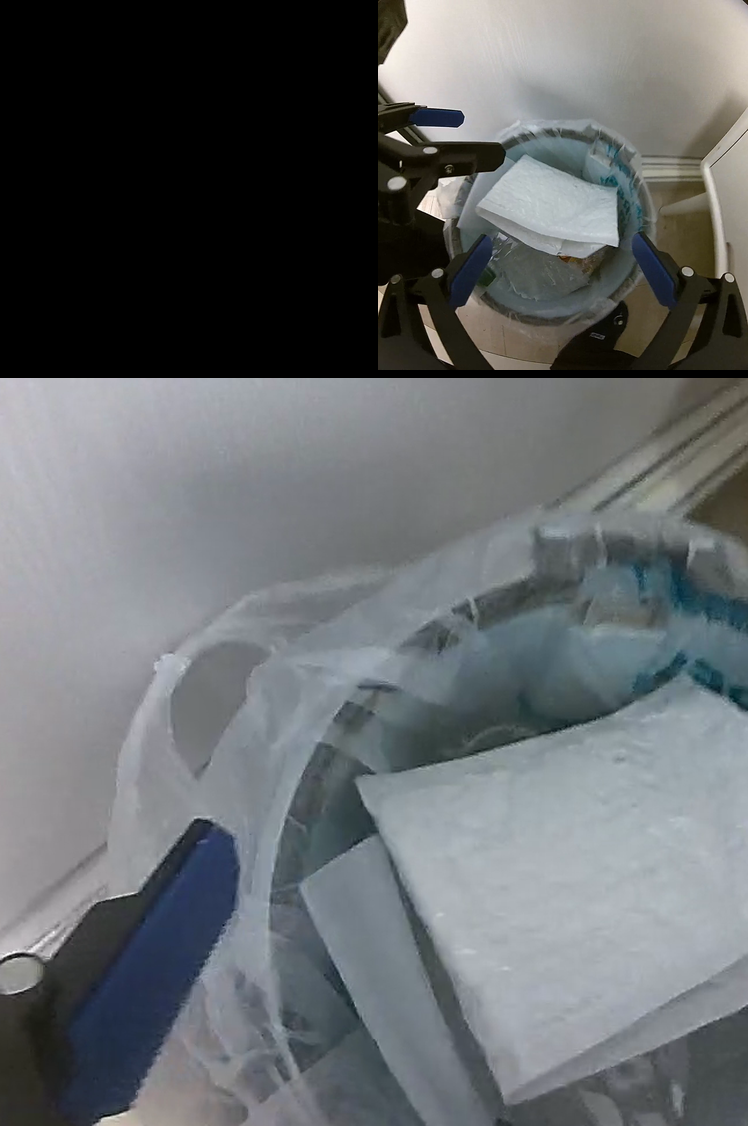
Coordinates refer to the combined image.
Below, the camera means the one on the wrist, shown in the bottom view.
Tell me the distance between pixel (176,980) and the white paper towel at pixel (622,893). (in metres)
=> About 0.147 m.
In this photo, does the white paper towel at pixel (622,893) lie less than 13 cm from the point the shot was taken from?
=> No.
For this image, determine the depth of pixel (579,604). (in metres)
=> About 0.244 m.
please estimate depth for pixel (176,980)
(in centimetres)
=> About 9.5 cm.
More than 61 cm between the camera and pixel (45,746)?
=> No.
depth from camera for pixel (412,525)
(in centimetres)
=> About 35.2 cm.
